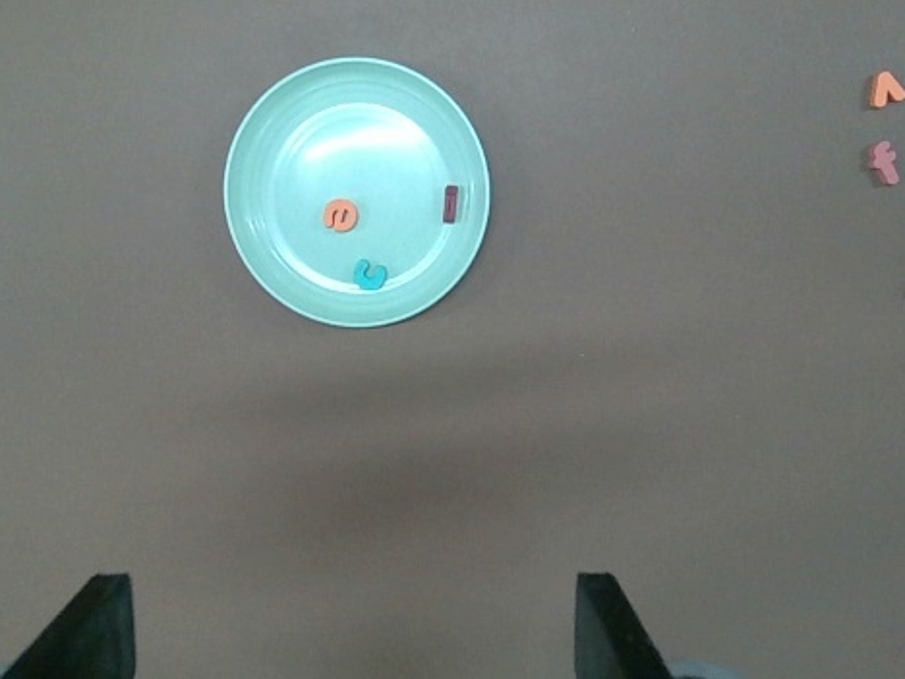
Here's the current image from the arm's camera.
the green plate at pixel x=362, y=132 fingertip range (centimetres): 44.7
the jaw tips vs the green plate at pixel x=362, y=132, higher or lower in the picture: lower
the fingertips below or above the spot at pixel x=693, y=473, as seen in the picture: below
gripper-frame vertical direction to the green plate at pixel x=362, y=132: up
